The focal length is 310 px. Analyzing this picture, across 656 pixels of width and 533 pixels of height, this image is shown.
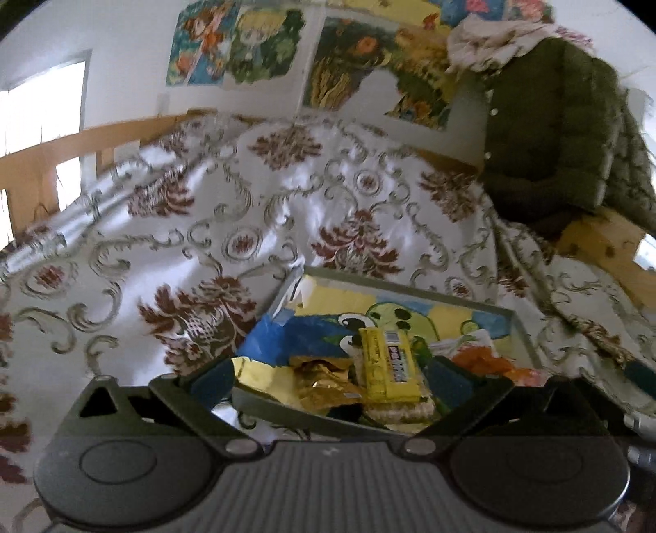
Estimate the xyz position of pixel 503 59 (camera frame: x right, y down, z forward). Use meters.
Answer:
(0.491, -0.646, 0.585)

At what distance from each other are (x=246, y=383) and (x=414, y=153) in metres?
0.72

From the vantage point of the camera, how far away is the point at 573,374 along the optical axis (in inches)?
11.90

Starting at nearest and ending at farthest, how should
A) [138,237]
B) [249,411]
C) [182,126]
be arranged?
[249,411] → [138,237] → [182,126]

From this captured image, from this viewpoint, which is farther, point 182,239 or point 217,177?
point 217,177

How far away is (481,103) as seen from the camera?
900 mm

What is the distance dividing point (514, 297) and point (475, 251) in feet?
0.50

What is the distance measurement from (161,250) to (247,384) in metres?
0.25

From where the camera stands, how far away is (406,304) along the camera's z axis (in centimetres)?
44.2

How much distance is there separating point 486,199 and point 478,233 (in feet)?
0.65

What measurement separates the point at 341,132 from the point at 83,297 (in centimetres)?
65.2

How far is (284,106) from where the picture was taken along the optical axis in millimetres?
932

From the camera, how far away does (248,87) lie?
2.921 ft

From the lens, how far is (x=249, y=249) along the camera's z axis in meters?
0.46

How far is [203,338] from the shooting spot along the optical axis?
0.30 meters

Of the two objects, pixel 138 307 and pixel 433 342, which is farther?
pixel 433 342

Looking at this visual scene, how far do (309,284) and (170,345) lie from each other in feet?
0.73

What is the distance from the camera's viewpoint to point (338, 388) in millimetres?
272

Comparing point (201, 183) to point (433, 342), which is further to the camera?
point (201, 183)

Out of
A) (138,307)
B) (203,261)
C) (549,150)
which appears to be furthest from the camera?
(549,150)

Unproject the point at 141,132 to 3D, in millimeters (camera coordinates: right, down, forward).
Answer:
(-483, -385, 586)

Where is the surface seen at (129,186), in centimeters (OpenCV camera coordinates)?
(-35.4, -17.1, 42.7)

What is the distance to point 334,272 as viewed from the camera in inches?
17.85
